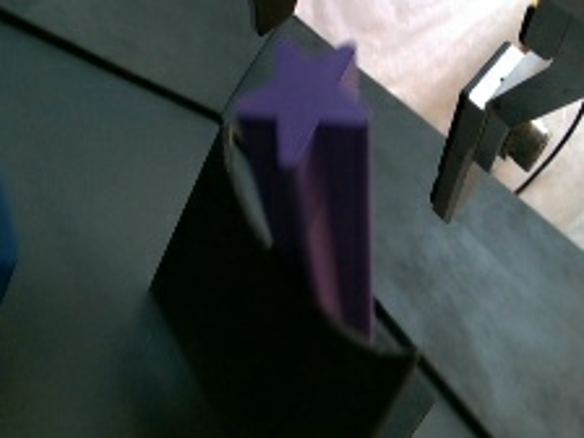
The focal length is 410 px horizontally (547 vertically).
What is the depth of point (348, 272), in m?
0.176
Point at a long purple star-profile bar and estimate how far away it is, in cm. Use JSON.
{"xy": [303, 134], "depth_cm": 12.1}
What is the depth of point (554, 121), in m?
0.552
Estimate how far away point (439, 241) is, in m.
0.420
